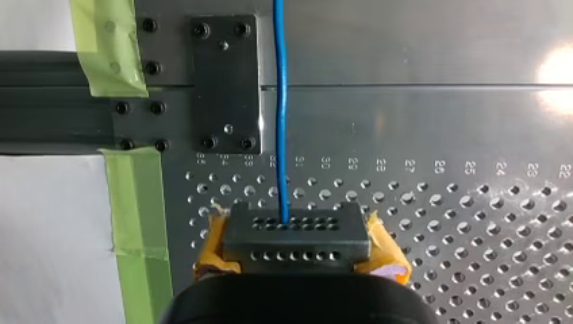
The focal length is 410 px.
Of pixel [66, 112] and pixel [538, 200], the lower depth value goes to pixel [538, 200].
Pixel [514, 196] lies at a distance from pixel [375, 188] of about 3.7 in.
From where the picture was taken, pixel [375, 188] is about 11.8 in away.
The range offset of pixel [188, 155] beyond pixel [473, 100] is 2.0 in.
The segment joining pixel [473, 100] and pixel [188, 155] has a length of 8.3 in.
